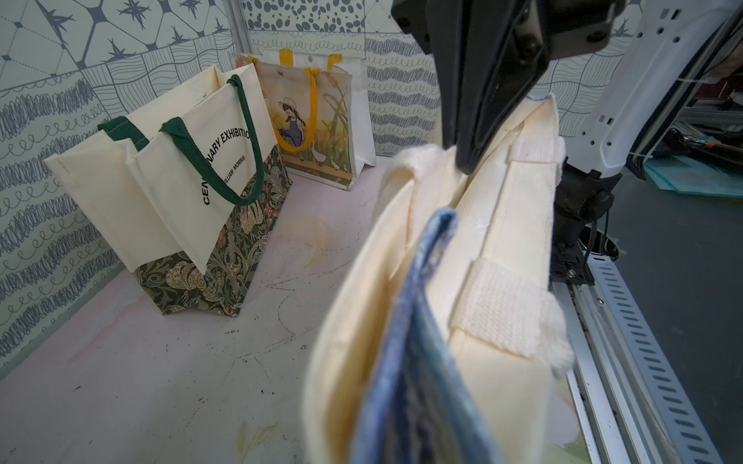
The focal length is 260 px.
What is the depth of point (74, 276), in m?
0.422
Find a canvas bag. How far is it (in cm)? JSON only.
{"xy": [91, 169], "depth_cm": 25.5}
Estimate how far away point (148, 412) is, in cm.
30.6
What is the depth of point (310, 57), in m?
0.593
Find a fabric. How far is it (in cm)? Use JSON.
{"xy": [419, 422], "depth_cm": 7.0}
